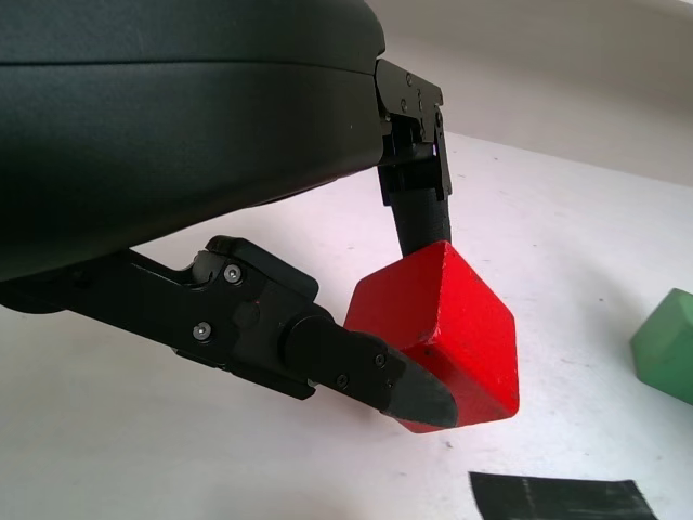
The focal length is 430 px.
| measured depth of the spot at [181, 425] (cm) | 17 |
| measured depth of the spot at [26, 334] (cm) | 19 |
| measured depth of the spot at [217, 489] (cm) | 16 |
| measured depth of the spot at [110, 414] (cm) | 17 |
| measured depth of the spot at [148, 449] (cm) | 16 |
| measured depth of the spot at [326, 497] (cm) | 16 |
